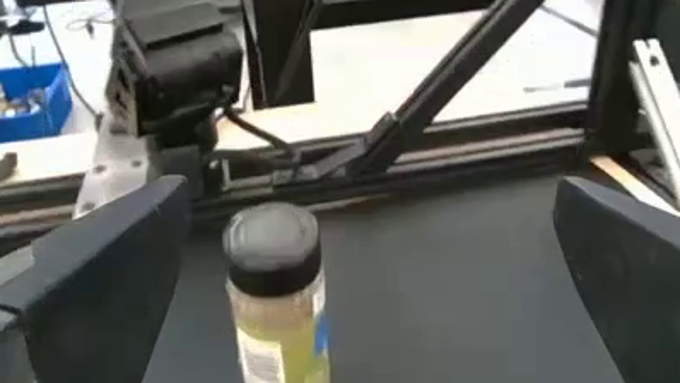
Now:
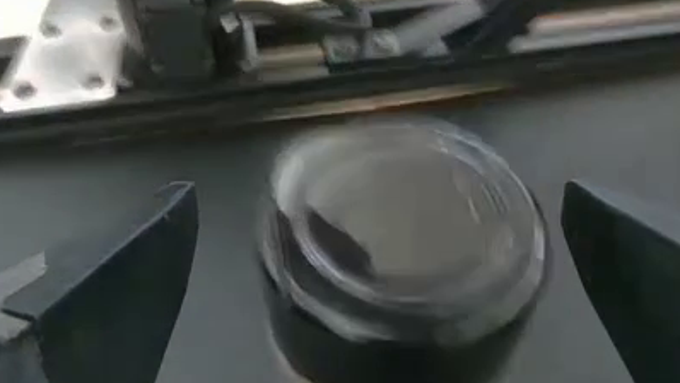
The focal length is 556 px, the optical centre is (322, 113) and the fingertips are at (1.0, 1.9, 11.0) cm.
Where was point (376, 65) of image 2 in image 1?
[302, 185]
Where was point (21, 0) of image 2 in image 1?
[73, 149]
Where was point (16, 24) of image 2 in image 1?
[74, 165]
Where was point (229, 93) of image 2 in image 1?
[212, 205]
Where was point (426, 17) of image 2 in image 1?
[335, 154]
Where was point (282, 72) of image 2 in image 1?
[245, 191]
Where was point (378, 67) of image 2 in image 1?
[303, 186]
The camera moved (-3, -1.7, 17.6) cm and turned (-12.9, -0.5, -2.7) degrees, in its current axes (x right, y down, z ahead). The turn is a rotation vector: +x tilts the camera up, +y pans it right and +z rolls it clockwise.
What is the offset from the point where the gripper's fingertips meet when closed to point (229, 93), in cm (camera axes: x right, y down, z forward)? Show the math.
In image 1: (212, 205)
Lens distortion: small, but the parallax is too slight for a reliable depth
Depth by eye ≈ 24.0 cm
Right of the camera = (x - centre x) × depth / focal length = (229 - 322) × 24.0 / 556 = -4.0 cm
Down from the camera = (y - centre y) × depth / focal length = (93 - 113) × 24.0 / 556 = -0.9 cm
From the fingertips = (right, down, depth) - fingertips = (-4.0, -0.9, 24.0) - (1.0, 1.9, 11.0) = (-5.0, -2.8, 13.0) cm
Would closing now pinch that exact spot? no
